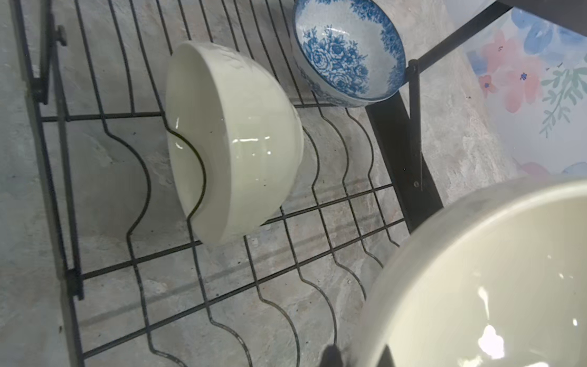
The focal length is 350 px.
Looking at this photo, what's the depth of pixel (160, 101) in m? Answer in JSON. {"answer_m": 0.296}
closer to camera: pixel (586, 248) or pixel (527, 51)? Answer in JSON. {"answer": "pixel (586, 248)"}
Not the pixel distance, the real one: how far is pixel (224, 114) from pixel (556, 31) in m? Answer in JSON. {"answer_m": 0.620}
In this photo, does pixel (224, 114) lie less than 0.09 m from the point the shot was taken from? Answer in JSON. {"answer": false}
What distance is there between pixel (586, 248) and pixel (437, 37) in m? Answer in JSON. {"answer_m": 0.557}
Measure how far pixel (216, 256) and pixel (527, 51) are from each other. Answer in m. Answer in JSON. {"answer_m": 0.612}
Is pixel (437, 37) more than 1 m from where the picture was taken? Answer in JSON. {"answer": false}
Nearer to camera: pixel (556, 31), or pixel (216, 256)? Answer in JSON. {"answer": "pixel (216, 256)"}
